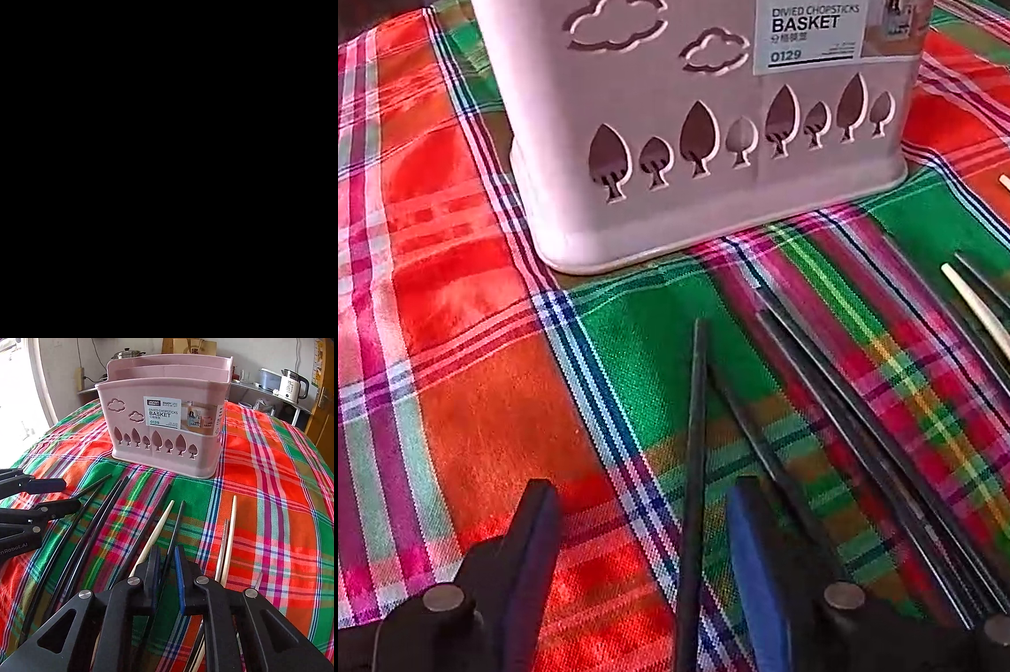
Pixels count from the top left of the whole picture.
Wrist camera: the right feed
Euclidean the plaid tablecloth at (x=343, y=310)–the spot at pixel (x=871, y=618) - 18.0 centimeters
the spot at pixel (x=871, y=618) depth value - 7.0 centimeters
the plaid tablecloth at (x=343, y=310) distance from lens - 16.4 centimeters
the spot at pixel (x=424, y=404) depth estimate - 14.2 centimeters
